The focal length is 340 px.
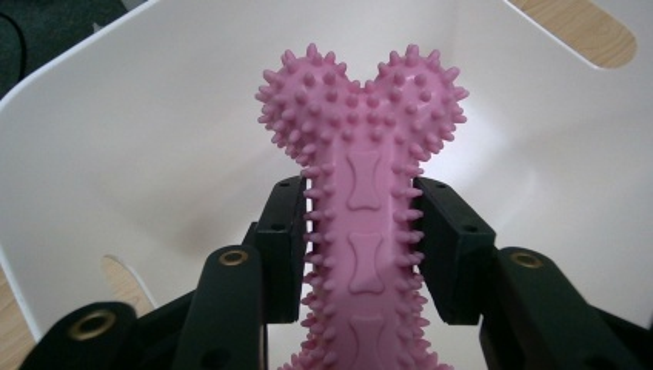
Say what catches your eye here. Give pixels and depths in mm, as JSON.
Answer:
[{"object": "white bin", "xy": [156, 139], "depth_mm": 167}, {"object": "pink spiky bone-shaped toy", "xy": [362, 185], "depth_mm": 79}]

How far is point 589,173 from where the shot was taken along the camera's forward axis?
0.209m

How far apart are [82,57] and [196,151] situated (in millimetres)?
81

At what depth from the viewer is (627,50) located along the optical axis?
168mm

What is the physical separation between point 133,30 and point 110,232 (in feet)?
0.287

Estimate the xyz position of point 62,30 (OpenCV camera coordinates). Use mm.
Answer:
(-895, -526, 1123)

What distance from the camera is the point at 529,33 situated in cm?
19.8

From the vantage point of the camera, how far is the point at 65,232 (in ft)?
0.400

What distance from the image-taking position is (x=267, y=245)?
0.241 ft

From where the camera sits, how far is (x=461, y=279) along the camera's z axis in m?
0.074

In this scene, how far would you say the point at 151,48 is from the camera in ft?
0.449

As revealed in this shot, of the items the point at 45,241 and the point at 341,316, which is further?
the point at 45,241

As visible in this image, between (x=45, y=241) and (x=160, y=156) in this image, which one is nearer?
(x=45, y=241)

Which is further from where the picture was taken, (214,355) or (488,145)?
(488,145)

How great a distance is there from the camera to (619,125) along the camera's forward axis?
186 millimetres

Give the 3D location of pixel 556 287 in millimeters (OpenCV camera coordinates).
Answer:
(42, 19, 61)

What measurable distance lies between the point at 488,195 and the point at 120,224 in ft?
0.774

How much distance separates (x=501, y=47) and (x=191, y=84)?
0.193m
